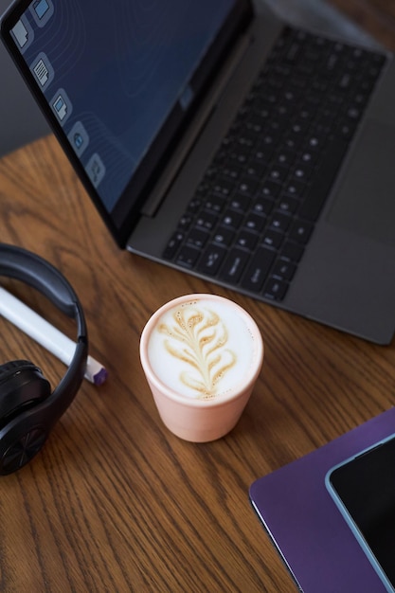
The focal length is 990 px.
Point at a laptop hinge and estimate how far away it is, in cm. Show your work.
Position in the image: (194, 128)
Edge pixels: (145, 215), (249, 35)
Apparent size = sqrt((249 - 145)^2 + (215 - 35)^2) = 208 px
Actual size ≈ 17.0 cm
Depth = focal length * actual size / apparent size = 990 * 17.0 / 208 = 80.9 cm
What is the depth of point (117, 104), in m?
0.730
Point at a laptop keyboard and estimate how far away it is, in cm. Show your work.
Position in the image: (277, 166)
Edge pixels: (218, 279), (339, 43)
Apparent size = sqrt((339 - 218)^2 + (279 - 43)^2) = 265 px
Actual size ≈ 21.6 cm
Depth = focal length * actual size / apparent size = 990 * 21.6 / 265 = 80.7 cm
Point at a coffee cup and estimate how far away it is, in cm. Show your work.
Position in the image: (201, 364)
Edge pixels: (199, 441), (201, 294)
Apparent size = sqrt((201 - 199)^2 + (441 - 294)^2) = 147 px
Actual size ≈ 9.4 cm
Depth = focal length * actual size / apparent size = 990 * 9.4 / 147 = 63.3 cm
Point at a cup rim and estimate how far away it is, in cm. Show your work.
Position in the image: (183, 397)
Edge pixels: (140, 344), (262, 361)
Apparent size = sqrt((262 - 140)^2 + (361 - 344)^2) = 123 px
Actual size ≈ 7.6 cm
Depth = focal length * actual size / apparent size = 990 * 7.6 / 123 = 61.2 cm
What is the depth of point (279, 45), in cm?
89.2
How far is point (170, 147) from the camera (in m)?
0.797
